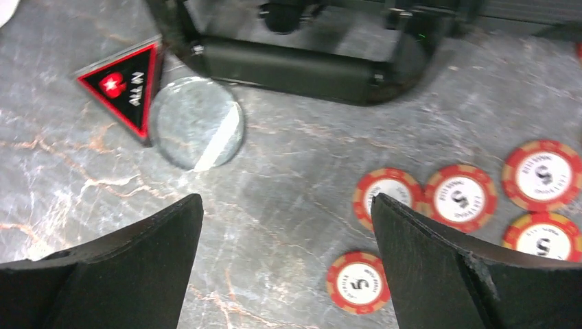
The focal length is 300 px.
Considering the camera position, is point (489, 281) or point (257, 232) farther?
point (257, 232)

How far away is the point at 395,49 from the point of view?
136 millimetres

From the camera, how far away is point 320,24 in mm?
171

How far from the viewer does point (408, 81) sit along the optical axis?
0.145 metres

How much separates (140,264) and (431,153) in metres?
0.155

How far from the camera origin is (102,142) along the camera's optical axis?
0.198 m

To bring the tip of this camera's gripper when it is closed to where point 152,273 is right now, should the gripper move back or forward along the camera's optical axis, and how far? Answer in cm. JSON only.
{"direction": "back", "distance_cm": 5.5}

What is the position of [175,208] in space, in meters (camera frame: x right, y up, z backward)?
(-0.046, -0.017, -0.119)

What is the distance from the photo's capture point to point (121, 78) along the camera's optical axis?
0.185 metres

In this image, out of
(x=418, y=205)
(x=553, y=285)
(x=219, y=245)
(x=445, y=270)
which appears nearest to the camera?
(x=553, y=285)

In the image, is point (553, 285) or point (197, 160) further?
point (197, 160)

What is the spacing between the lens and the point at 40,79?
0.655 feet

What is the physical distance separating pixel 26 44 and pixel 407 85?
245 mm

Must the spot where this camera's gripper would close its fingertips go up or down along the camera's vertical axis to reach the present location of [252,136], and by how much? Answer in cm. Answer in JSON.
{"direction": "up", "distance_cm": 3.5}

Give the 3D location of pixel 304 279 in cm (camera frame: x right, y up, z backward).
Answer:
(0.9, -7.2, -18.8)

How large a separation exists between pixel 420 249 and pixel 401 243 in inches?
0.61

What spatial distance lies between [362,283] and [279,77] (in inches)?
5.16

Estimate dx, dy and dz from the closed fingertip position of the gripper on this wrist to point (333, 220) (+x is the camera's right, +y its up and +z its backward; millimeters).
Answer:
(29, -17, -32)

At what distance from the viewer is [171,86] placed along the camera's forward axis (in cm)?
18.7

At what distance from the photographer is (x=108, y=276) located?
72mm

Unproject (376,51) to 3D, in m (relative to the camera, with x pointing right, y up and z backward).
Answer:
(0.050, 0.065, -0.168)

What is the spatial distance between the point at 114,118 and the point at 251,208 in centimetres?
10.8

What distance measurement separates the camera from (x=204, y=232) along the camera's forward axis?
0.194 metres

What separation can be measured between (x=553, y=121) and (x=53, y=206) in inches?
12.57

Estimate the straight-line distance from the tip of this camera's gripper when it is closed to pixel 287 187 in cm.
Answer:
3.4

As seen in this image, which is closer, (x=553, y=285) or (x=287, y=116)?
(x=553, y=285)

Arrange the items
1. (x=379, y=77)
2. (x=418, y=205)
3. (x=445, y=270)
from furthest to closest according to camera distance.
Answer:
(x=418, y=205)
(x=379, y=77)
(x=445, y=270)
